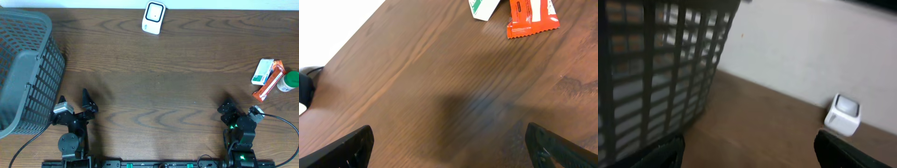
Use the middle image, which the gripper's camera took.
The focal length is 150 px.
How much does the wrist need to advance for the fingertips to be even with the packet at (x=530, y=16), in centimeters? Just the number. 10.9
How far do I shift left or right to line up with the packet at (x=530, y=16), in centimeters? right 9.1
